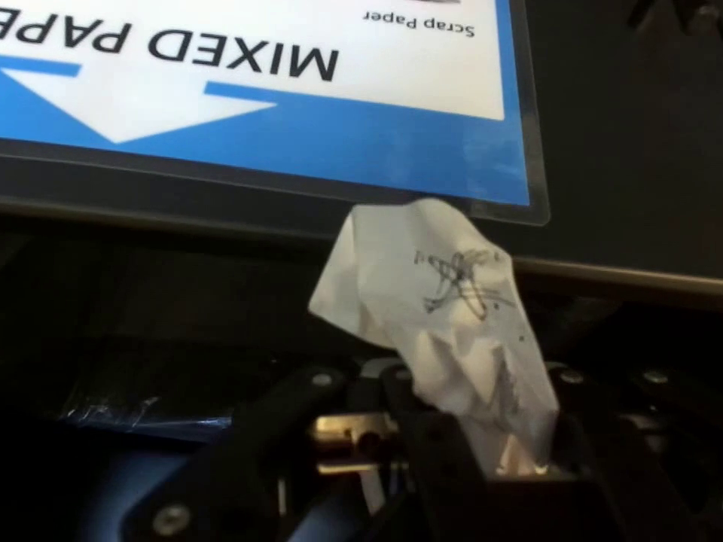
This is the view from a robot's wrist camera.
**Question:** depth of point (x=482, y=117)
Roughly is fine. Tell me briefly.
**Answer:** Point (x=482, y=117) sits about 209mm away.

**Question:** Point (x=669, y=123) and the dark pen scribble: which of them is farther from the lens? Tell me briefly.
**Answer:** I'd go with point (x=669, y=123).

